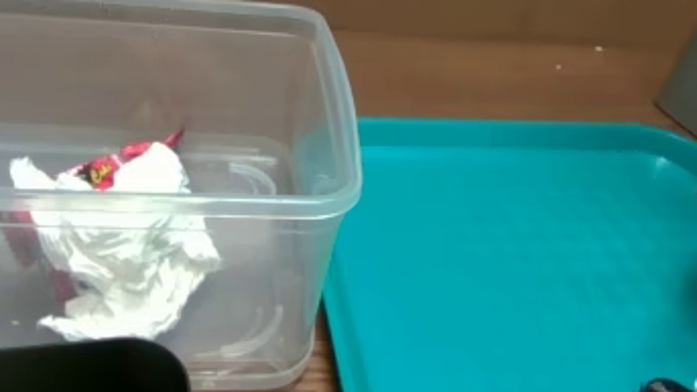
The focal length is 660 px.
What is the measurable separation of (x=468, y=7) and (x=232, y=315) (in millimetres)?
454

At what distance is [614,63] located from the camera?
633 millimetres

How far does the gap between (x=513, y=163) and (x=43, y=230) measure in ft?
1.067

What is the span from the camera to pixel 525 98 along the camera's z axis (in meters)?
0.550

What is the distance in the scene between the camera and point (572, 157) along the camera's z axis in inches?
18.68

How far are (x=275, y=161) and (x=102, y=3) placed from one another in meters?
0.133

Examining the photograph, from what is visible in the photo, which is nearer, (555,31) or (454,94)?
(454,94)

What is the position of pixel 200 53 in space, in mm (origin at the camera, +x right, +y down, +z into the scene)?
(-84, -80, 367)

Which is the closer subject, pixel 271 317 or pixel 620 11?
pixel 271 317

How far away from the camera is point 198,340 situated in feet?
0.874

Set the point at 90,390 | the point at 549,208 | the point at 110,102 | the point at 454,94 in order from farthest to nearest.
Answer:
the point at 454,94 > the point at 549,208 > the point at 110,102 > the point at 90,390

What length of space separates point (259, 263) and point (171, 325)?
0.149 feet

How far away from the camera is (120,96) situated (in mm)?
379

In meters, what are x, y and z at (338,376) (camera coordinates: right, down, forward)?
(-0.005, 0.081, 0.299)

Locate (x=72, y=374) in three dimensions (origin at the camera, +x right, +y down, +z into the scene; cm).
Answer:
(-10.3, 6.6, 24.1)

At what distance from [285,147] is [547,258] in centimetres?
16.6

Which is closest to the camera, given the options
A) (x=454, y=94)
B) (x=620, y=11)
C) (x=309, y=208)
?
(x=309, y=208)

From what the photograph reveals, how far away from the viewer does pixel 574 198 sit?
0.435 meters

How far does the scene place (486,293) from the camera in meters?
0.353

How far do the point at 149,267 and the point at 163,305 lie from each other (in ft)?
0.066

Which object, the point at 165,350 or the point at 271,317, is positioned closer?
the point at 165,350

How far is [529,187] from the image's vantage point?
43.8cm

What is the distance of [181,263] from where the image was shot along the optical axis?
0.784 feet
